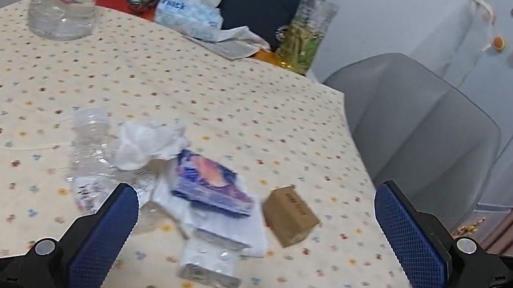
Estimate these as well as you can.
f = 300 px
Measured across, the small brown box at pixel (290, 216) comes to 3.9 cm.
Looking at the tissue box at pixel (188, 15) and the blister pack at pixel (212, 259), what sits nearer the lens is the blister pack.
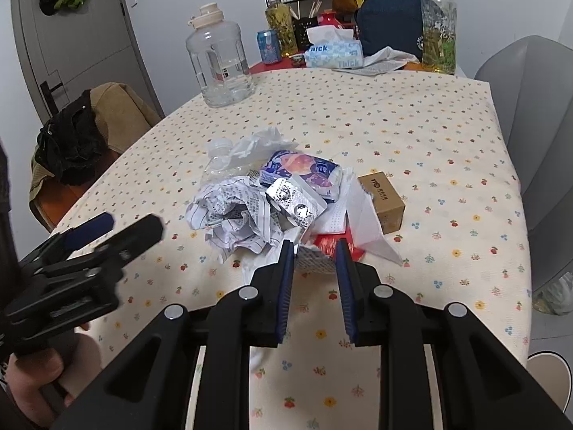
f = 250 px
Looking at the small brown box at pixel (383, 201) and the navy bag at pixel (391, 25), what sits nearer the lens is the small brown box.
